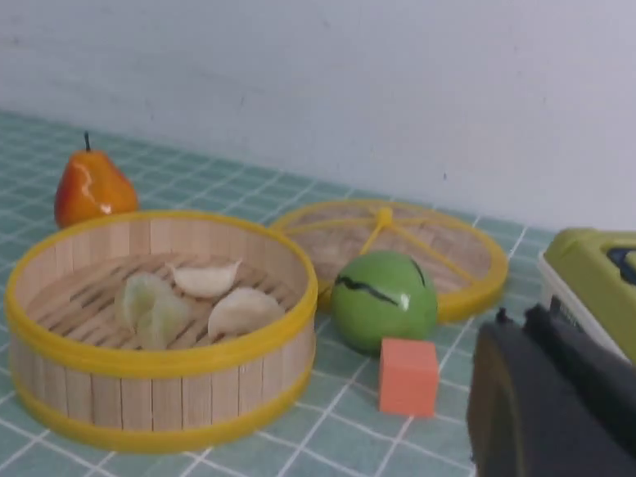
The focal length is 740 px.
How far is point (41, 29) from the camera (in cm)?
106.1
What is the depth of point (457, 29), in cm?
75.8
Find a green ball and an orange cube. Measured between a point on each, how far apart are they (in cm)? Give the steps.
Green ball: at (385, 299), depth ≈ 53.8 cm
Orange cube: at (407, 357), depth ≈ 50.5 cm
Offset in the image plane ≈ 3.5 cm
Depth offset = 53.8 - 50.5 = 3.3 cm
Straight-line distance = √(offset in the image plane² + depth offset²) = √(3.5² + 3.3²) = 4.8 cm
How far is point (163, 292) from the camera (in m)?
0.555
